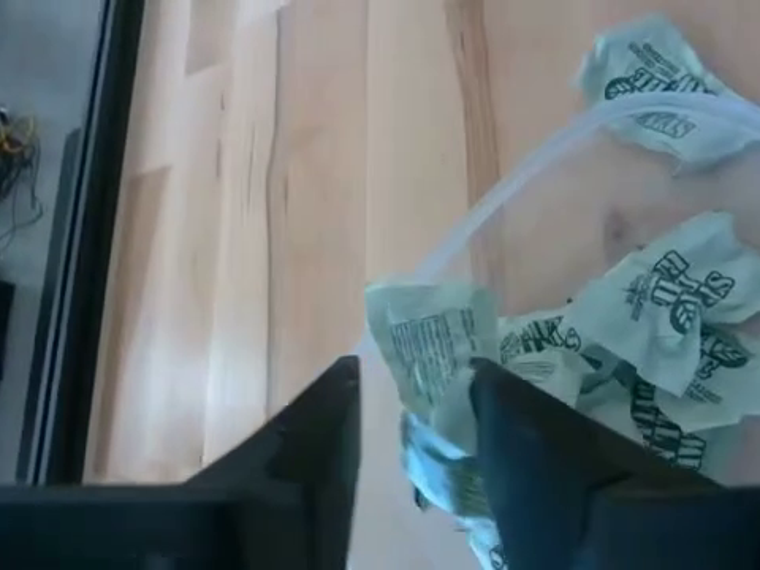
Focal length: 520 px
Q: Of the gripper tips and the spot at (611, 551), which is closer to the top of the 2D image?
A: The gripper tips are nearer the top of the 2D image than the spot at (611, 551).
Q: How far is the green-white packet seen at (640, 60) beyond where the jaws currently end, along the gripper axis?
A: 7.2 cm ahead.
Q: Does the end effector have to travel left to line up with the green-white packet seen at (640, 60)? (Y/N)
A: N.
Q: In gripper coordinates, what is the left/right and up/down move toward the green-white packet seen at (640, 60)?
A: You'd move 7.2 cm right and 6.8 cm up.
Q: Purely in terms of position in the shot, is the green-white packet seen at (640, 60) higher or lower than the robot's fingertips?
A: In the shot, the green-white packet seen at (640, 60) appears higher than the robot's fingertips.
